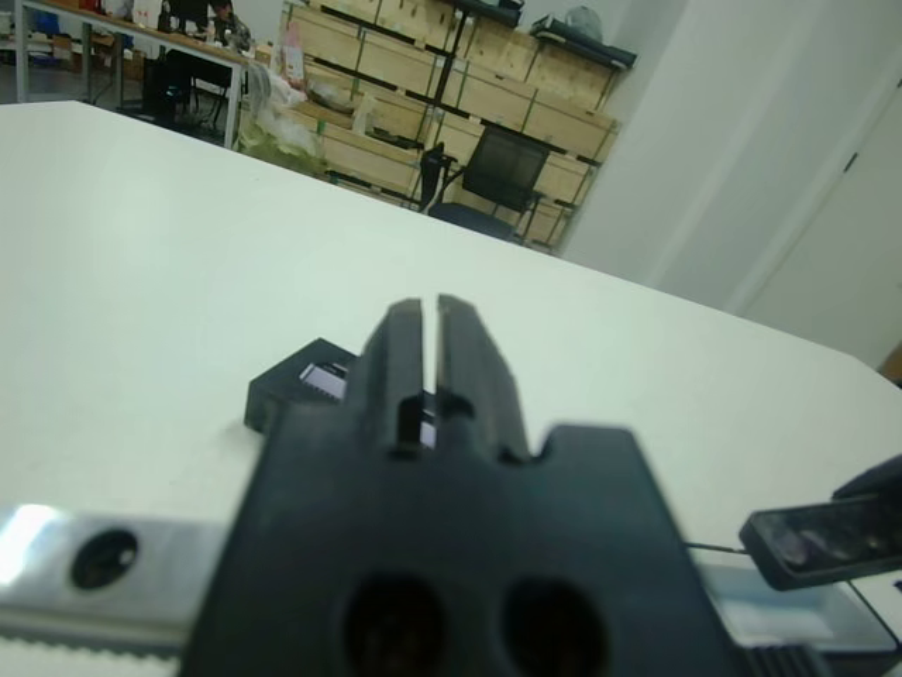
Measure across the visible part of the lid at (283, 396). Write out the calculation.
Physical size ≈ 5.8 cm
Endpoints: (244, 421), (352, 354)
Size in pixels = √((352 − 244)² + (421 − 354)²) = 127 px
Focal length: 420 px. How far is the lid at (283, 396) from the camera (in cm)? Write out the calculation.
Distance = focal length × physical size ÷ size in pixels = 420 × 5.8 ÷ 127 = 19.2 cm
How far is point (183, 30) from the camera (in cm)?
274.9
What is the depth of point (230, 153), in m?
0.58
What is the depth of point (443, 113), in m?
2.47
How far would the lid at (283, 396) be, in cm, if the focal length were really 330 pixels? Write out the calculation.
Distance = focal length × physical size ÷ size in pixels = 330 × 5.8 ÷ 127 = 15.1 cm
